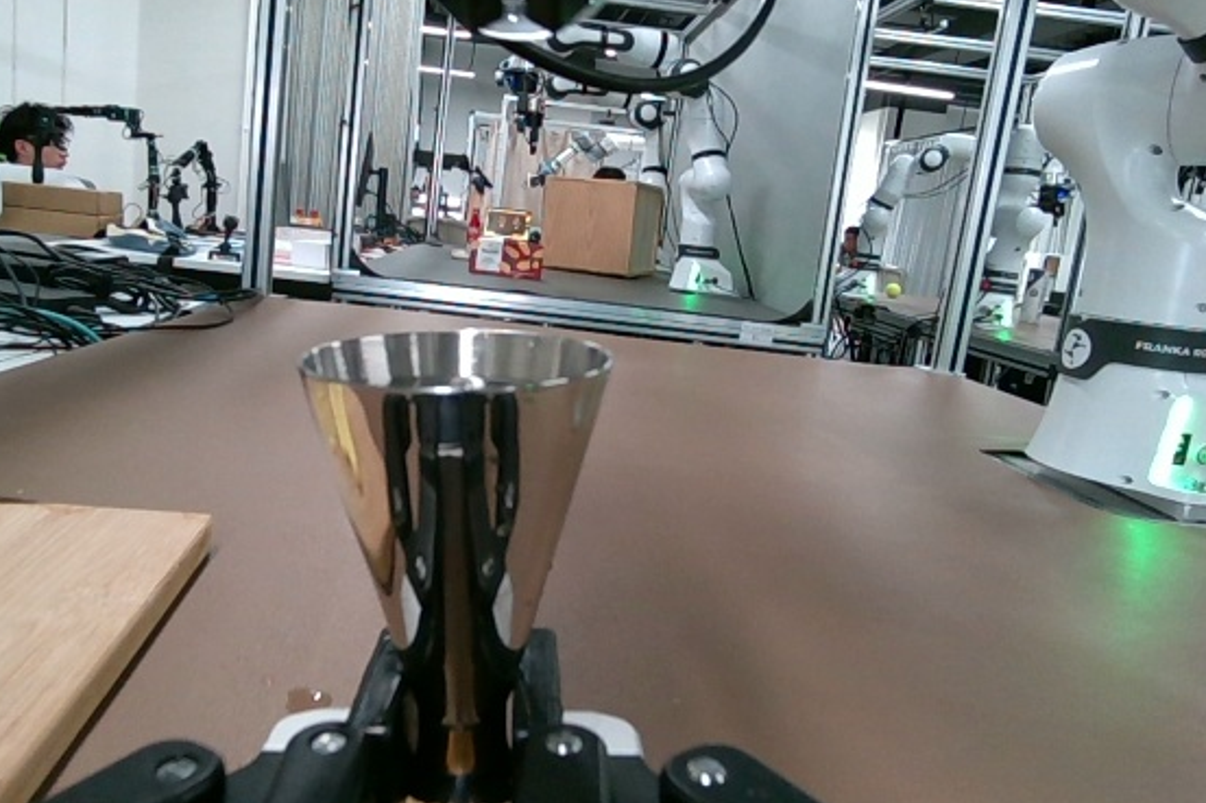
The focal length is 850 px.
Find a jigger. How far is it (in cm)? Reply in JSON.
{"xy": [456, 430], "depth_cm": 11.0}
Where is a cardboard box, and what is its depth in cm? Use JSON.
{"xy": [603, 223], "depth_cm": 291.2}
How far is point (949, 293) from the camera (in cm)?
143.8
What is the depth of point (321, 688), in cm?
31.5
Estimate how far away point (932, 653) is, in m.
0.40
